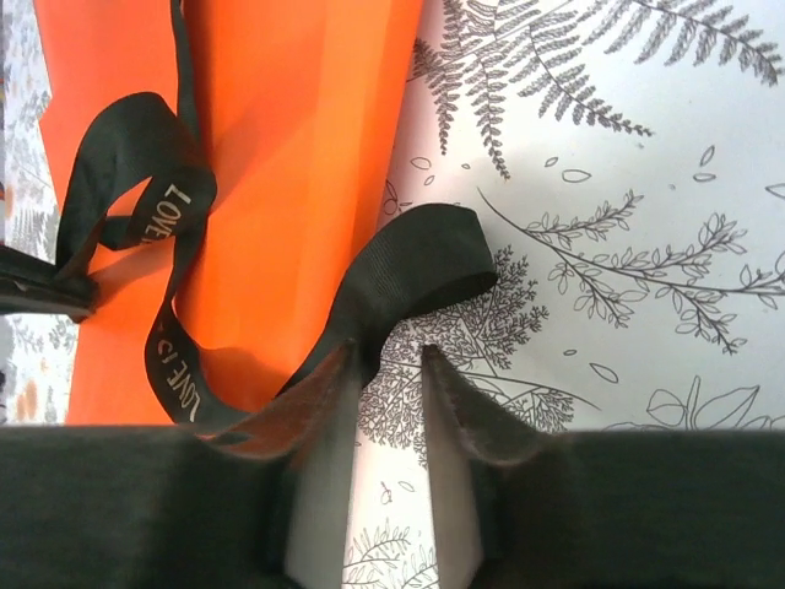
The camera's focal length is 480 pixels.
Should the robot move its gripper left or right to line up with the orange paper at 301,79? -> left
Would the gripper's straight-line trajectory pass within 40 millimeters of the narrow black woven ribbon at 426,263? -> yes
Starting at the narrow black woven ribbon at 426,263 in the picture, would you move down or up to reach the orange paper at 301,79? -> up
